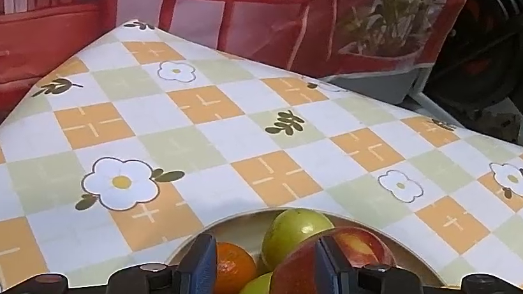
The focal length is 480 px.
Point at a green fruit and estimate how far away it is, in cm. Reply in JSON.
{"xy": [295, 225], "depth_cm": 27.2}
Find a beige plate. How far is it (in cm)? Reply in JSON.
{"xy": [245, 231], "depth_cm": 29.3}
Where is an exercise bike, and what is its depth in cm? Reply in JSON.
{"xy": [490, 60], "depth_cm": 133.1}
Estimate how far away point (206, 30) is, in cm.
85.8
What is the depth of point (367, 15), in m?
1.094
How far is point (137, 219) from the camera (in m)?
0.308
